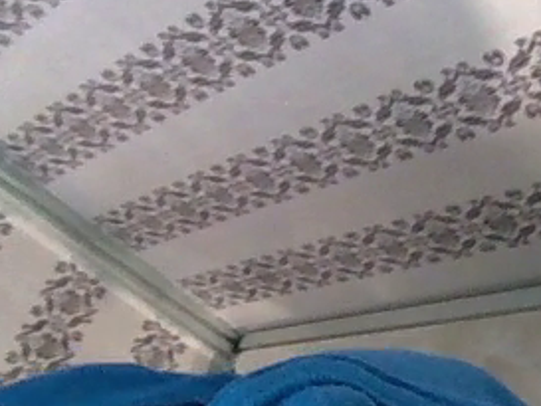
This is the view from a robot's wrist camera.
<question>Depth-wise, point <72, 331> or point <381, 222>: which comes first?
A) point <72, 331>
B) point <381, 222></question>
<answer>B)</answer>
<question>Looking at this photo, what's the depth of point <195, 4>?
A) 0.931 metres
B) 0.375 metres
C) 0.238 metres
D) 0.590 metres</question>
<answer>D)</answer>
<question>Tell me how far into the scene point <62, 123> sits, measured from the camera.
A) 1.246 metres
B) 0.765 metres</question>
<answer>B)</answer>
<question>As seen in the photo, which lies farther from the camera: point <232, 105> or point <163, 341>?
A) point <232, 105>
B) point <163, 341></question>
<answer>B)</answer>
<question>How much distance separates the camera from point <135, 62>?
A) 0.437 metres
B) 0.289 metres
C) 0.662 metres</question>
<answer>C)</answer>
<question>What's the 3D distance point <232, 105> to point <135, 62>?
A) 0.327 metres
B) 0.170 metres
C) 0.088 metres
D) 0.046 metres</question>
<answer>C)</answer>
